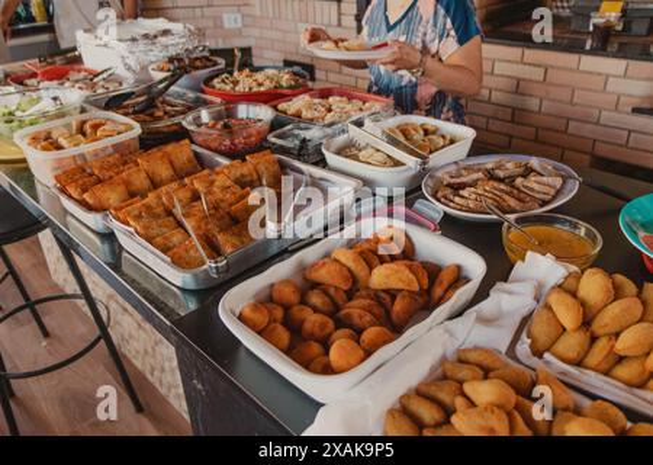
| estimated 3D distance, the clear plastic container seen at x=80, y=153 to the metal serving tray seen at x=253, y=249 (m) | 0.49 |
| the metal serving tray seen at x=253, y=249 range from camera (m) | 1.17 |
